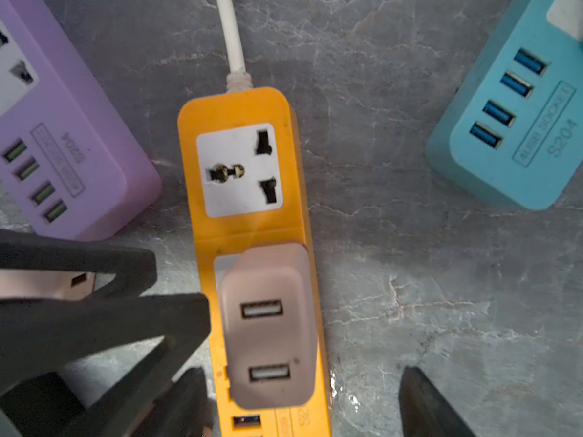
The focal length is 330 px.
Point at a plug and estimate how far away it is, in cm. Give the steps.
Position in the image: (265, 290)
Opposite edges: (224, 332), (315, 322)
Size in the image = sqrt((315 - 224)**2 + (332 - 322)**2) = 92 px
Actual size ~ 2.7 cm
Distance from the camera = focal length * actual size / size in the image = 330 * 2.7 / 92 = 9.7 cm
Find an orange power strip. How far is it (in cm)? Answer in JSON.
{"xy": [294, 432], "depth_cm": 14.4}
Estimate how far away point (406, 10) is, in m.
0.161
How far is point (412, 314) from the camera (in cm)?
16.9
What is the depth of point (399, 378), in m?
0.171
